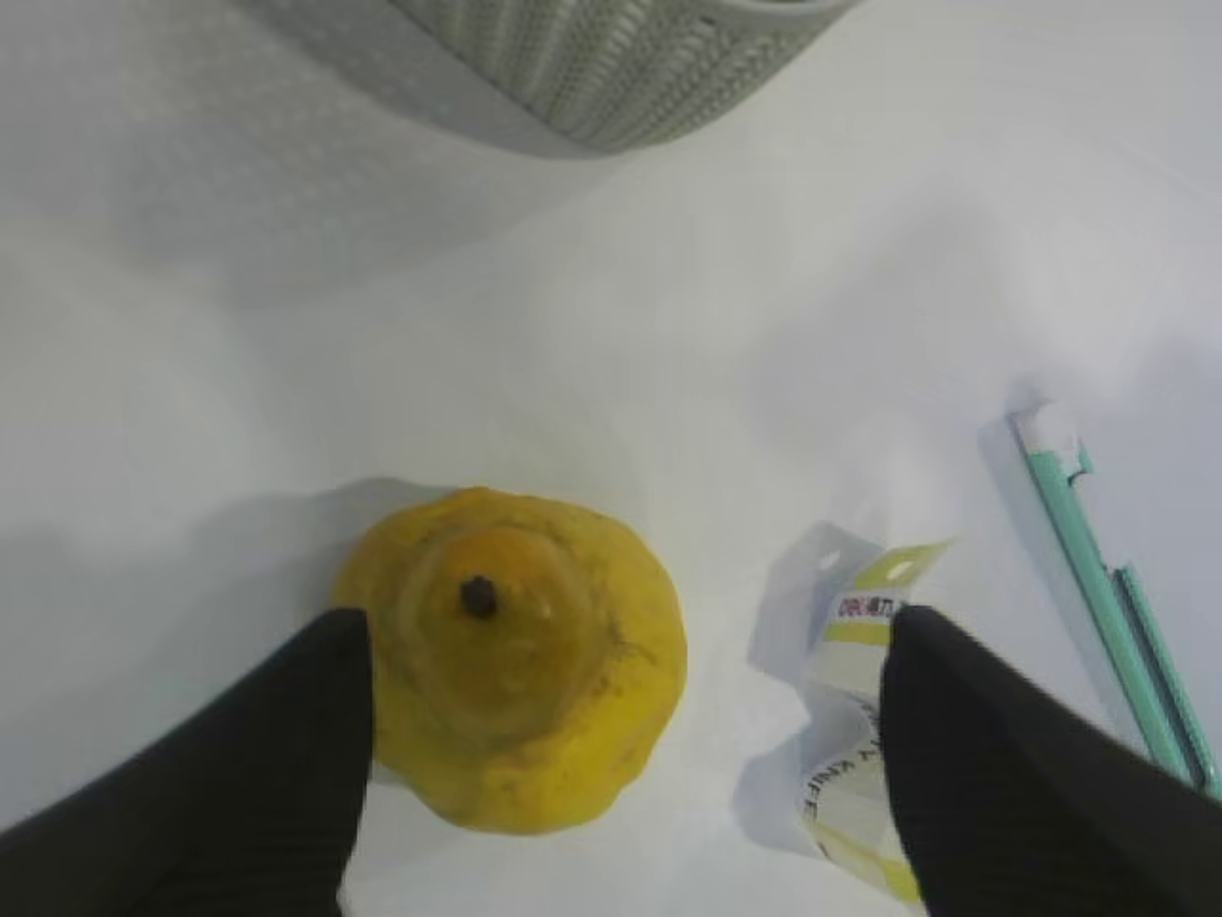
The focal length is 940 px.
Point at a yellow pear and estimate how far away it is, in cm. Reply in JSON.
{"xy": [527, 625], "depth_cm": 14.8}
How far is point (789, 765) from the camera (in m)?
0.24
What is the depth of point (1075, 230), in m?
0.30
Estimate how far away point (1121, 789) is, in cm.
7.8
